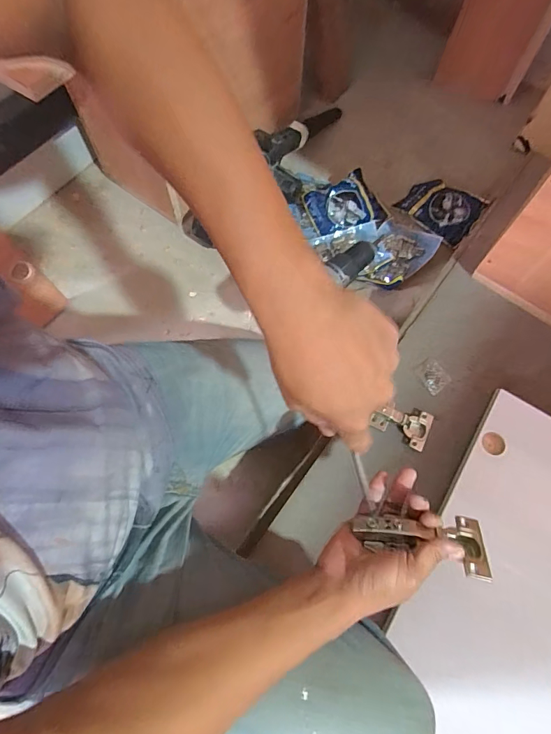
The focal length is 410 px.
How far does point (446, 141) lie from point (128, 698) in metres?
1.198

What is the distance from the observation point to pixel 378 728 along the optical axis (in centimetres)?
32.3

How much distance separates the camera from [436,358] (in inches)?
26.38

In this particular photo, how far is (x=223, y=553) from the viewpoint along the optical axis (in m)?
0.426

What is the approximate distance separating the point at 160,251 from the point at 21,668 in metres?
0.751

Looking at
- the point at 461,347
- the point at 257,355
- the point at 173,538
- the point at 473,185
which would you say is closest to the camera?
the point at 173,538

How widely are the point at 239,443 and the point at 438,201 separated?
0.707 meters

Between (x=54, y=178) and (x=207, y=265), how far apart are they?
40.3cm

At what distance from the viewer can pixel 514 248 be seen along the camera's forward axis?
0.648 m

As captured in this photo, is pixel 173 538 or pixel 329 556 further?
pixel 173 538

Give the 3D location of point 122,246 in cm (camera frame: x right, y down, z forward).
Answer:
(-33.9, -26.6, 90.0)

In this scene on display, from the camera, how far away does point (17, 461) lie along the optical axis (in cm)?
26.2

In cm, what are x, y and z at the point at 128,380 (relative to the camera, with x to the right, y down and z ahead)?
(-16.6, 1.6, 46.0)

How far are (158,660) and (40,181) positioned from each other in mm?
955

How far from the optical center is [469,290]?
0.720 m

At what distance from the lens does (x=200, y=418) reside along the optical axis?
48.3 centimetres

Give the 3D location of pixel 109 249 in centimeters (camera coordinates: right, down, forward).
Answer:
(-36.7, -26.0, 89.9)

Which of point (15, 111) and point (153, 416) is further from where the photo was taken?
point (15, 111)

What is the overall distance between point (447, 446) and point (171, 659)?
474 millimetres

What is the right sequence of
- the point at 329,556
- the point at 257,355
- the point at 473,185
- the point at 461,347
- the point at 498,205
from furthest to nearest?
the point at 473,185
the point at 498,205
the point at 461,347
the point at 257,355
the point at 329,556

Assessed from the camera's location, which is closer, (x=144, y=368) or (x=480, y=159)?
(x=144, y=368)

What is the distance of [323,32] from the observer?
0.966m

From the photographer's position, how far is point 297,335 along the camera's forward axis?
0.790 ft
